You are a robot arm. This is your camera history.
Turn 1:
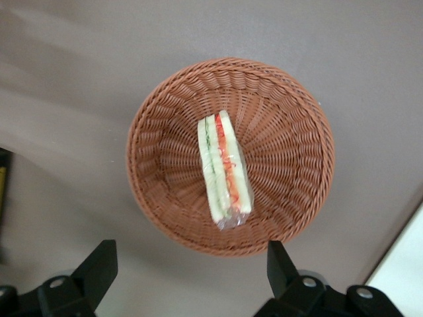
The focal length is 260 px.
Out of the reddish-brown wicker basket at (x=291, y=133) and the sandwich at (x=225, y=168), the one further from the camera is the reddish-brown wicker basket.
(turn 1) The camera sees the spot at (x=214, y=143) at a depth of 13 in.
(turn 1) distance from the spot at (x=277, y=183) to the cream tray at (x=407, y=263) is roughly 11 in
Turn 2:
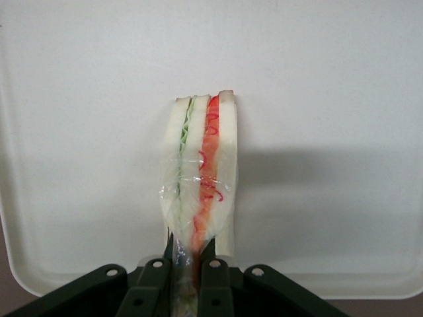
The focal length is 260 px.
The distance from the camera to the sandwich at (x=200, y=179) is 6 in.
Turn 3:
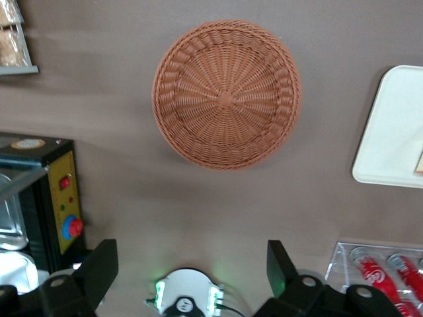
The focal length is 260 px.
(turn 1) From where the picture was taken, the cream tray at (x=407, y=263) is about 18 in away.
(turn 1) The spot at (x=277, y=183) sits 16 in from the camera.
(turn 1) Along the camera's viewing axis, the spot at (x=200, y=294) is 20 in out.
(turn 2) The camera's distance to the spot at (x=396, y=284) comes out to 9 in.
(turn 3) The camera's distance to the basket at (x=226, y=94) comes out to 21 in.
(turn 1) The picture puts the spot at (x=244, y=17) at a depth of 14 in.
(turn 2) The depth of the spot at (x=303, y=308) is 3 in.
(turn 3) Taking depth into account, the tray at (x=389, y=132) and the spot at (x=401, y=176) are 5 in apart.
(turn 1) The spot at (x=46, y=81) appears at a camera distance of 16 in.
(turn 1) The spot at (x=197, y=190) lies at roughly 17 in from the camera.
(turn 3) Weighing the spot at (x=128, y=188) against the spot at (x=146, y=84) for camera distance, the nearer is the spot at (x=146, y=84).
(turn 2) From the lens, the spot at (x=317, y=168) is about 9 in away.
